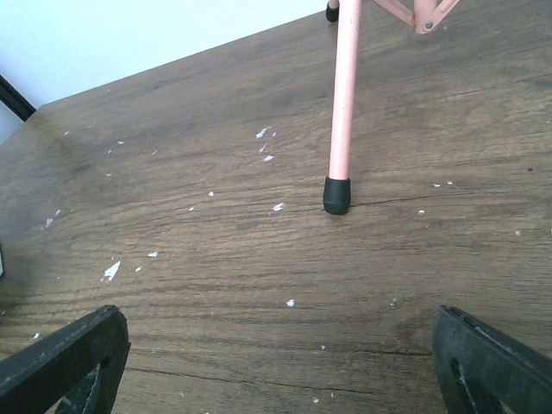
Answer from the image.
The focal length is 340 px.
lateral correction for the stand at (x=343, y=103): right
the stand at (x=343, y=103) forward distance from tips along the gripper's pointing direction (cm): 15.2
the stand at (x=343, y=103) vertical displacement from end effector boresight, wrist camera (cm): up 4.0
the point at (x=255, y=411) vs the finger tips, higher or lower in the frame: lower
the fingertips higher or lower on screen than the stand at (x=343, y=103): lower
